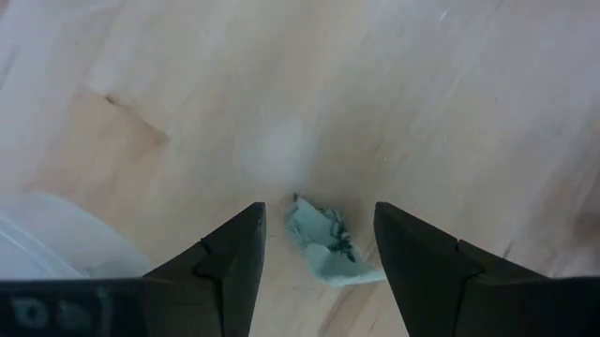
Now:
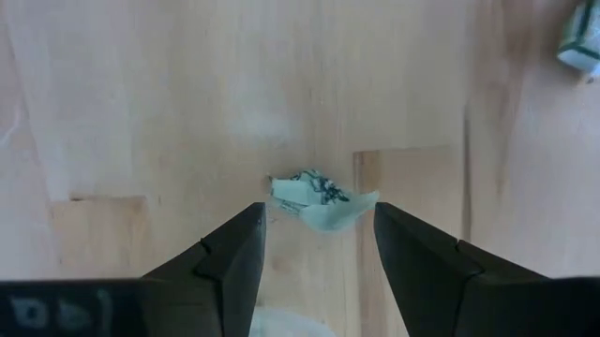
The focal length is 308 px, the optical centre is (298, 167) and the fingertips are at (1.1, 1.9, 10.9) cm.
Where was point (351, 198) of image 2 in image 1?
[357, 261]
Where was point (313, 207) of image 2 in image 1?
[320, 247]
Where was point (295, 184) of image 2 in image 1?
[317, 216]
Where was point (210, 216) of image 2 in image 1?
[213, 198]
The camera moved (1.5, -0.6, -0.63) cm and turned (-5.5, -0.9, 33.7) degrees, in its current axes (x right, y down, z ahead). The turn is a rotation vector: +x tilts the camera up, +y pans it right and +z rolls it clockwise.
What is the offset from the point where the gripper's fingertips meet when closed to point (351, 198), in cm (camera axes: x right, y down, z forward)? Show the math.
Same point in image 1: (357, 261)
Lens distortion: small
Corrected for the turn = (357, 261) rotated by (5.5, 0.9, -33.7) degrees = (394, 183)
Shift in x = 394 - 351 = 43 px
Pixels from centre = 394 - 298 = 96 px
Depth = (focal length * move right - pixels from centre * move ahead) / shift = (308 * 1.5 - 96 * (-0.63)) / 43 = (462 - (-60.48)) / 43 = 522.48 / 43 = 12.2 cm
Right of the camera = (x - centre x) * depth / focal length = (351 - 298) * 12.2 / 308 = 2.1 cm
Down from the camera = (y - centre y) * depth / focal length = (198 - 167) * 12.2 / 308 = 1.2 cm
From the fingertips = (right, down, depth) - fingertips = (2.1, 1.2, 12.2) - (1.1, 1.9, 10.9) = (1.0, -0.7, 1.3) cm
If I closed now, would that point be between the fingertips? maybe
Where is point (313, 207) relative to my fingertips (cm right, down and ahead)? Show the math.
Same point in image 1: (320, 247)
Lens distortion: small
Corrected for the turn = (320, 247) rotated by (5.5, 0.9, -33.7) degrees = (356, 191)
Shift in x = 356 - 313 = 43 px
Pixels from centre = 356 - 298 = 58 px
Depth = (focal length * move right - pixels from centre * move ahead) / shift = (308 * 1.5 - 58 * (-0.63)) / 43 = (462 - (-36.54)) / 43 = 498.54 / 43 = 11.6 cm
Right of the camera = (x - centre x) * depth / focal length = (313 - 298) * 11.6 / 308 = 0.6 cm
Down from the camera = (y - centre y) * depth / focal length = (207 - 167) * 11.6 / 308 = 1.5 cm
From the fingertips = (right, down, depth) - fingertips = (0.6, 1.5, 11.6) - (1.1, 1.9, 10.9) = (-0.5, -0.4, 0.7) cm
If I closed now, would that point be between the fingertips? maybe
